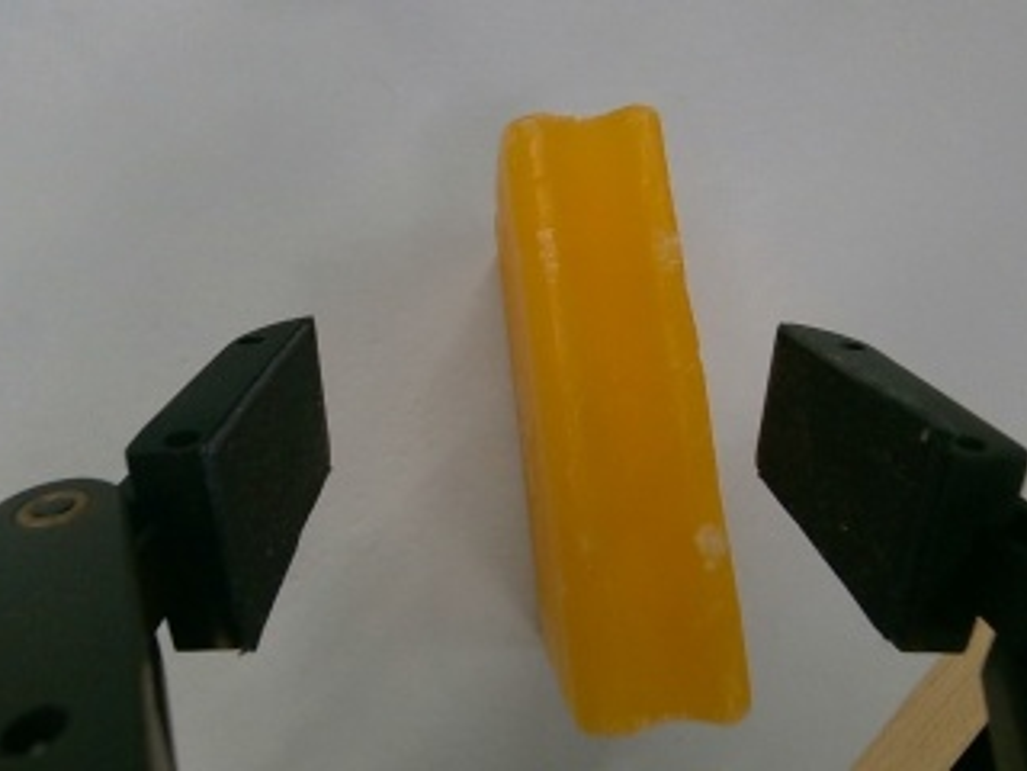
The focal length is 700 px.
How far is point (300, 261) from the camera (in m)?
0.188
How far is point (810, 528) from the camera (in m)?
0.097
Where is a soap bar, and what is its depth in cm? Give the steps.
Location: (617, 435)
Edges: (578, 119), (654, 725)
Size in pixels = sqrt((654 - 578)^2 + (725 - 119)^2) = 611 px
Physical size ≈ 10.4 cm
Distance = focal length * physical size / size in pixels = 700 * 10.4 / 611 = 11.9 cm
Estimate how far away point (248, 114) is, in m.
0.195
